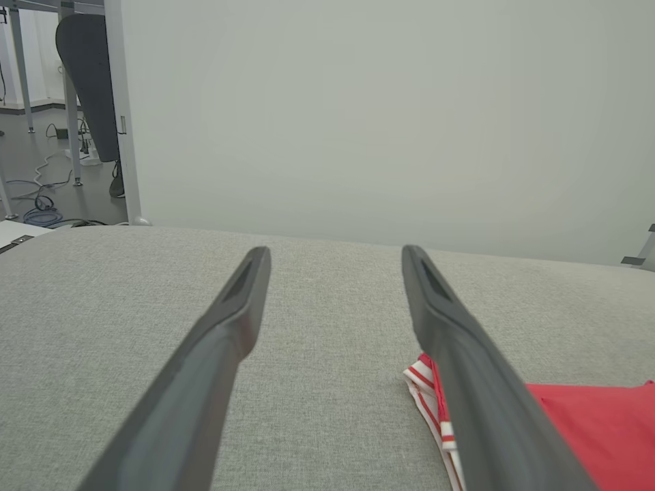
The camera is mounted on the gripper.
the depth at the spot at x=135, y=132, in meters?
0.627 meters
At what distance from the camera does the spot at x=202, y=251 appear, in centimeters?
41.0 centimeters
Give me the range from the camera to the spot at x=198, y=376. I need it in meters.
0.065 meters
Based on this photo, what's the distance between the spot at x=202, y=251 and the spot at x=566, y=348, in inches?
16.3 inches
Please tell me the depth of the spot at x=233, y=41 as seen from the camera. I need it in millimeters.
551 millimeters
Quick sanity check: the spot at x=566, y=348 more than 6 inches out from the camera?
Yes
